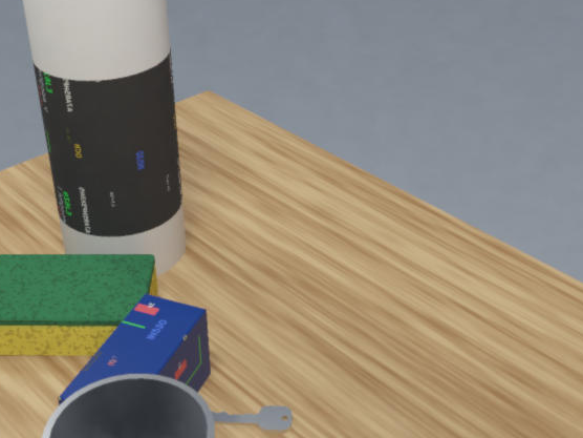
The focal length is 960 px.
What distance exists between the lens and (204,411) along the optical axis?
407 mm

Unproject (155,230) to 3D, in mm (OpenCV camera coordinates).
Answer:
(-93, 8, 655)

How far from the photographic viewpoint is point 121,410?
17.04 inches

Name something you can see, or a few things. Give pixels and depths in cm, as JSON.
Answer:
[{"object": "key", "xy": [263, 419], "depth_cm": 55.4}, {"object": "sponge", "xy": [58, 301], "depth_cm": 60.0}]

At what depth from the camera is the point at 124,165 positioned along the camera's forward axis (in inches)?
24.28

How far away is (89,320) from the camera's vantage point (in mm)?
587

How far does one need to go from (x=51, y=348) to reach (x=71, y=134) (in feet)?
0.44

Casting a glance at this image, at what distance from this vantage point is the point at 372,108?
9.565 ft

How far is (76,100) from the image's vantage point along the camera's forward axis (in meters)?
0.59

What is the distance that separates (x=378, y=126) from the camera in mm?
2820

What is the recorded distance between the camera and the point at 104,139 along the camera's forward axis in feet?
1.98

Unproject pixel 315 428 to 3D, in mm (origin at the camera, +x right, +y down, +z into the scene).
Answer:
(14, 120, 553)
